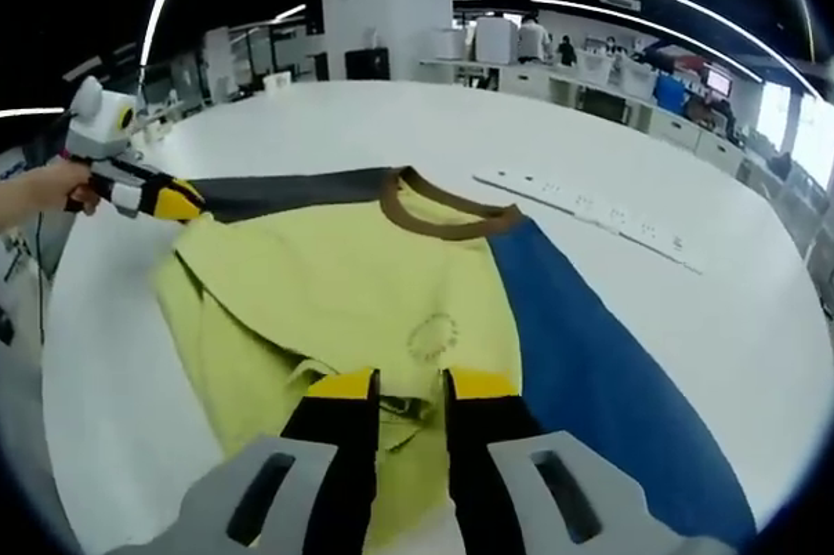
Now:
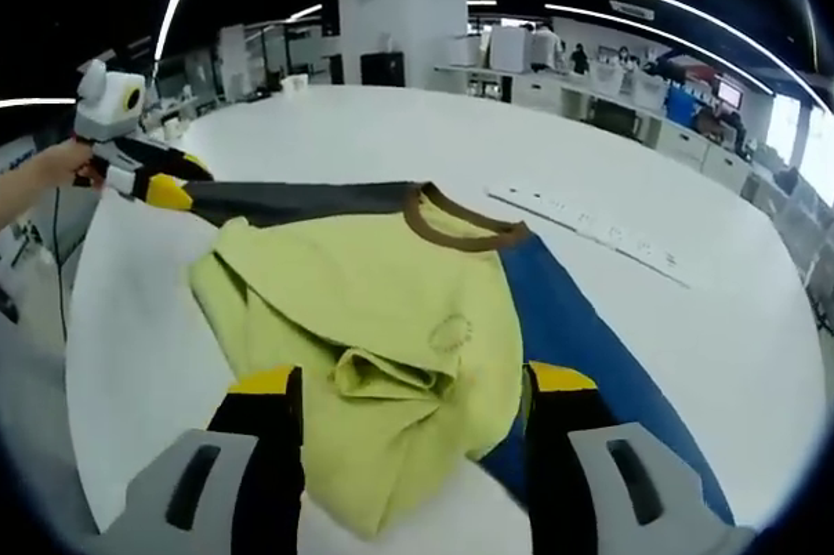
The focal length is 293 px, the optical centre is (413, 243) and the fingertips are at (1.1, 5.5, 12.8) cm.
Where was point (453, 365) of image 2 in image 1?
[433, 378]
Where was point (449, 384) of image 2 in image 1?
[427, 406]
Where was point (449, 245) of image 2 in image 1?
[430, 233]
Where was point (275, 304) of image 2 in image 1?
[229, 307]
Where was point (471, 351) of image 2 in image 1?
[456, 357]
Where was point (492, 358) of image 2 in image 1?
[483, 363]
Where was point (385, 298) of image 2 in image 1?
[355, 297]
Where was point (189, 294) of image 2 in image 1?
[154, 298]
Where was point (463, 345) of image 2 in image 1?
[446, 351]
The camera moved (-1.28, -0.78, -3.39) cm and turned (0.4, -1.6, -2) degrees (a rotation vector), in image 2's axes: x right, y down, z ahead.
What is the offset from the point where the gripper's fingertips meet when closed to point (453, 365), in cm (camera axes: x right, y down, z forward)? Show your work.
Same point in image 1: (433, 378)
Lens distortion: too large to triangulate
Estimated depth ≈ 16.7 cm
Right of the camera ≈ 2.4 cm
Down from the camera ≈ 7.5 cm
Offset = (right, down, depth) - fingertips = (2.4, 7.5, 16.7) - (1.1, 5.5, 12.8) = (1.3, 2.0, 3.9) cm
Is that point where the fingertips would close? no
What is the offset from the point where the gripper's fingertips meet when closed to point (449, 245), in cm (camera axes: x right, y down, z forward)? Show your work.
Same point in image 1: (430, 233)
Lens distortion: small
With the camera's turn undone = (430, 233) rotated by (-0.4, 1.6, 2) degrees = (439, 236)
Shift in x = 439 - 449 = -10 px
Pixels from centre = 439 - 413 = 26 px
Depth = (focal length * move right - pixels from centre * move ahead) / shift = (293 * (-1.28) - 26 * (-3.39)) / (-10) = (-375.04 - (-88.14)) / (-10) = -286.9 / (-10) = 28.7 cm
Right of the camera = (x - centre x) * depth / focal length = (449 - 413) * 28.7 / 293 = 3.5 cm
Down from the camera = (y - centre y) * depth / focal length = (245 - 243) * 28.7 / 293 = 0.2 cm
Offset = (right, down, depth) - fingertips = (3.5, 0.2, 28.7) - (1.1, 5.5, 12.8) = (2.4, -5.3, 15.9) cm
Is that point where the fingertips would close? no
